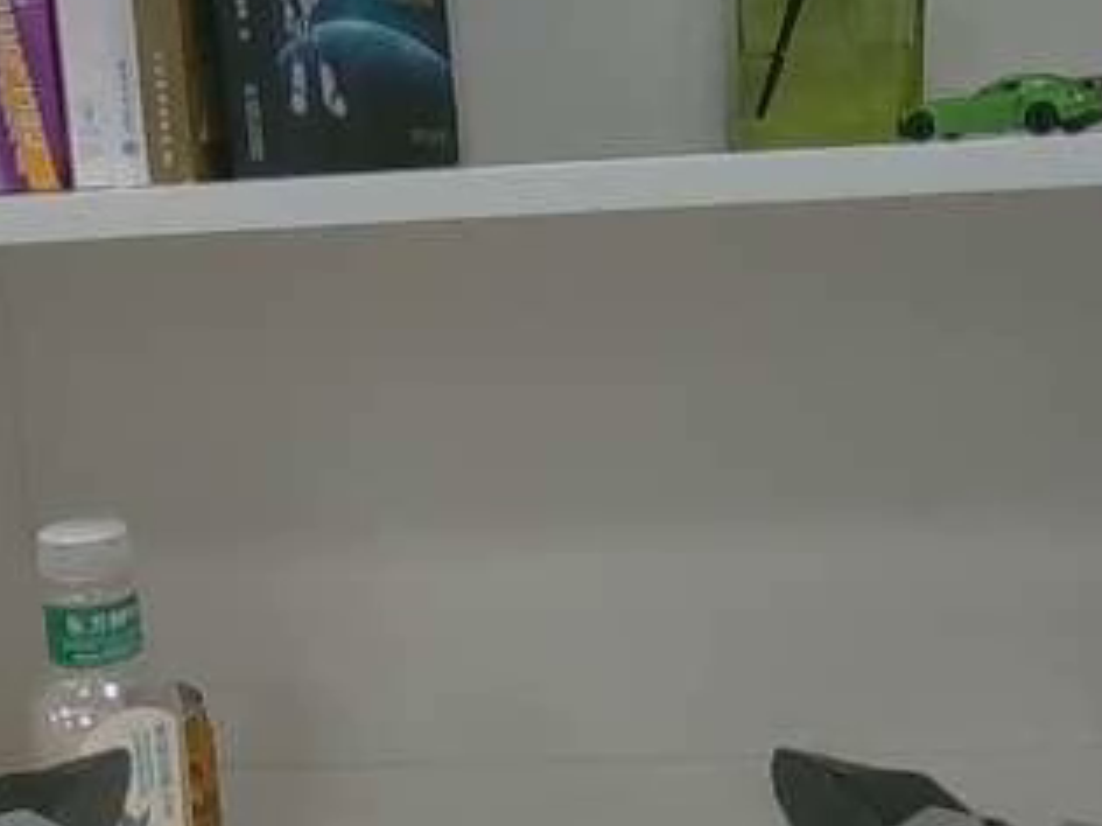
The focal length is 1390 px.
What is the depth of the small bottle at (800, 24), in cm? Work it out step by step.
True size ≈ 8.5 cm
Edge pixels: (735, 22), (920, 28)
Apparent size = √((920 − 735)² + (28 − 22)²) = 185 px
Distance from the camera = focal length × true size / apparent size = 1390 × 8.5 / 185 = 63.9 cm
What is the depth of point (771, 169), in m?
0.476
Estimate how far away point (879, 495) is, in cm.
72.1
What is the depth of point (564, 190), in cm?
38.5
